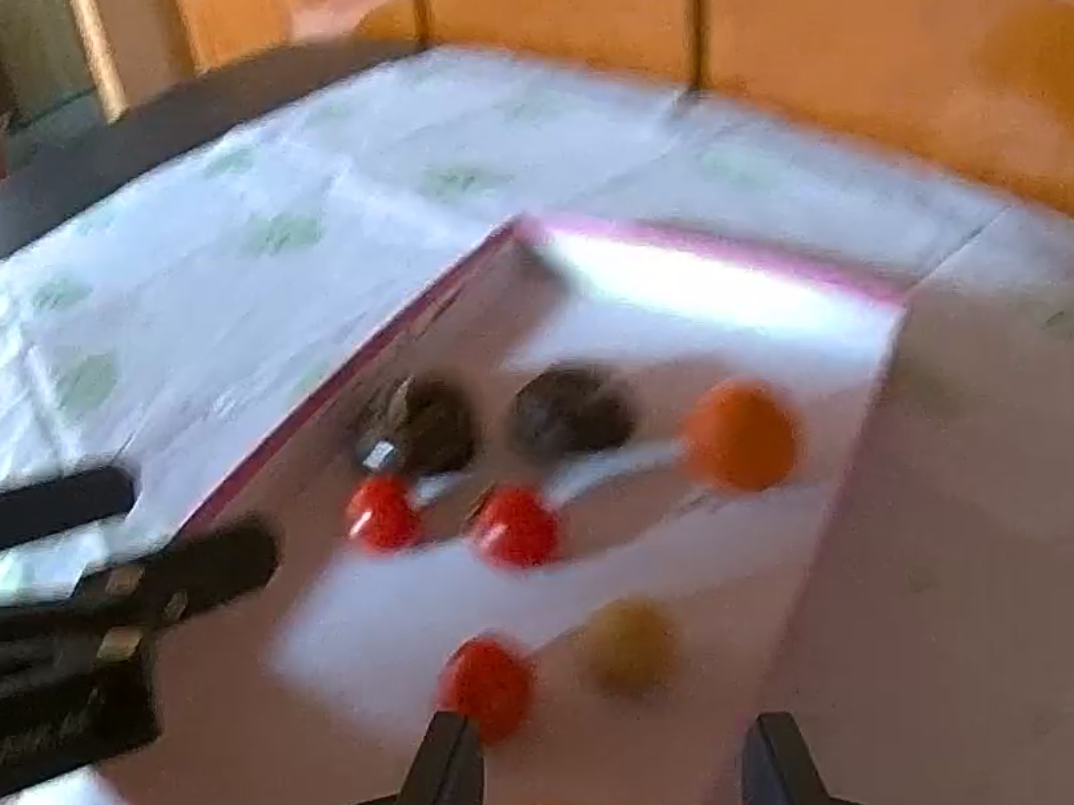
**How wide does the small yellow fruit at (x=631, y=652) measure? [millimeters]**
roughly 26 millimeters

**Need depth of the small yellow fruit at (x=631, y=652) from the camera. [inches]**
Depth: 8.6 inches.

